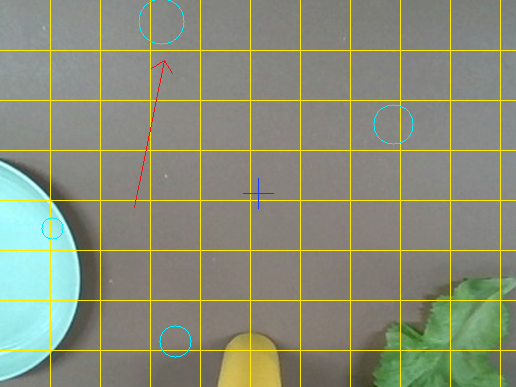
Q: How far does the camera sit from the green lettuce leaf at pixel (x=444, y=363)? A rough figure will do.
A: The camera sees the green lettuce leaf at pixel (x=444, y=363) at a depth of 0.48 m.
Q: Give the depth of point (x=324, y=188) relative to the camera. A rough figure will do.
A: The distance between the lens and point (x=324, y=188) is 0.48 m.
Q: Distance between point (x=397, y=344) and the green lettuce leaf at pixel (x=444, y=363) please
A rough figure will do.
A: The distance from point (x=397, y=344) to the green lettuce leaf at pixel (x=444, y=363) is 0.05 m.
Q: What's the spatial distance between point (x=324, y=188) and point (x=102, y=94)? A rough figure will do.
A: Measured point to point, point (x=324, y=188) and point (x=102, y=94) are 0.20 m apart.
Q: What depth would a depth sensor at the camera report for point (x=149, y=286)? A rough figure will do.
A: The camera is separated from point (x=149, y=286) by 0.49 m.
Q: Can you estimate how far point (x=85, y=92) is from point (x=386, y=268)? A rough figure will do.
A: From point (x=386, y=268) to point (x=85, y=92) it is 0.29 m.
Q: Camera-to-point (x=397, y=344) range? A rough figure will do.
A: Point (x=397, y=344) lies at roughly 0.48 m from the camera.
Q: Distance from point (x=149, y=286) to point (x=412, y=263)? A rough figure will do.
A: Point (x=149, y=286) lies at a distance from point (x=412, y=263) of about 0.22 m.
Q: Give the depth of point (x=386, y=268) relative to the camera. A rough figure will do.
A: The distance from the camera to point (x=386, y=268) is 0.49 m.
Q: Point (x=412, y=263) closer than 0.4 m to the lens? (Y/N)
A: N
